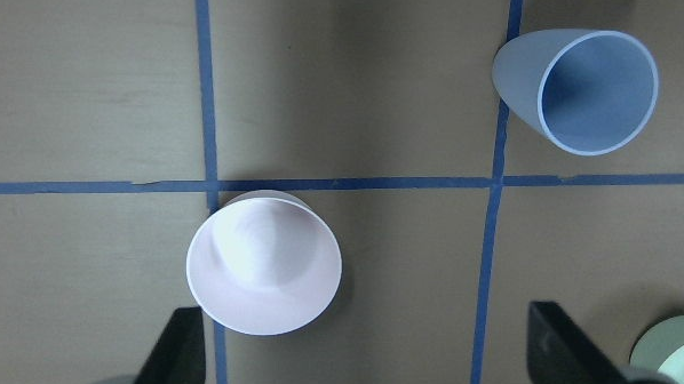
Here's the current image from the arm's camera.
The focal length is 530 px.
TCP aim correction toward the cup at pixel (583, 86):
Right: 0.180 m, up: 0.060 m.
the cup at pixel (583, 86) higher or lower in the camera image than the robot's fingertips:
Higher.
